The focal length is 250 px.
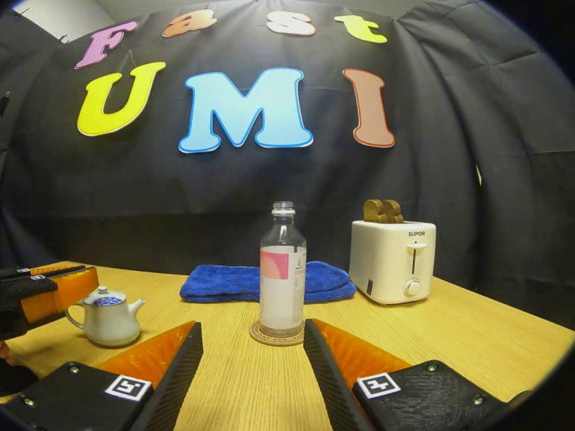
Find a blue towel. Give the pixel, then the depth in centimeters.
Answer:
(235,283), 44.3 centimeters

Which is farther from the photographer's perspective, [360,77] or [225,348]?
[360,77]

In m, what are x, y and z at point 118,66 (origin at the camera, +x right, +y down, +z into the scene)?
(-0.591, -0.650, 0.556)

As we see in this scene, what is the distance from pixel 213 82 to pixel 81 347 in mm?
787

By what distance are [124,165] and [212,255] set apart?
1.318 feet

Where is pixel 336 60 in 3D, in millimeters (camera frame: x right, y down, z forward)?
(195, -602, 656)

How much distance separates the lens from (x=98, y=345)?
0.193 metres

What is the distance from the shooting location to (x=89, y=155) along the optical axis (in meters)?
0.548

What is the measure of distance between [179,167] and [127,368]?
24.22 inches

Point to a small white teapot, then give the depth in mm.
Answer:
(108, 320), 203 mm

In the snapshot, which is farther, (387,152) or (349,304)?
(387,152)

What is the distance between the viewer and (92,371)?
0.050 metres

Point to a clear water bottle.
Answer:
[283, 283]

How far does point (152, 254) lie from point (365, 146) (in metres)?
0.709

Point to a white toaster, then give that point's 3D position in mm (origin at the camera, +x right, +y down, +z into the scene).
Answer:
(391,261), at (184, 88, 386)

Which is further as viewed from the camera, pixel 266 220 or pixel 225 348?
pixel 266 220

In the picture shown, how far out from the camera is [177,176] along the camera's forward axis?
594 mm

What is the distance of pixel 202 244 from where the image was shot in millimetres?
608

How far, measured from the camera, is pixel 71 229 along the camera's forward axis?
0.548 metres

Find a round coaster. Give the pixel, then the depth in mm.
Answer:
[261,338], 285 mm

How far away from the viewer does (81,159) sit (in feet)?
1.768

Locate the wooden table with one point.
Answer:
(235, 411)

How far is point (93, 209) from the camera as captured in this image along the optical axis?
22.04 inches
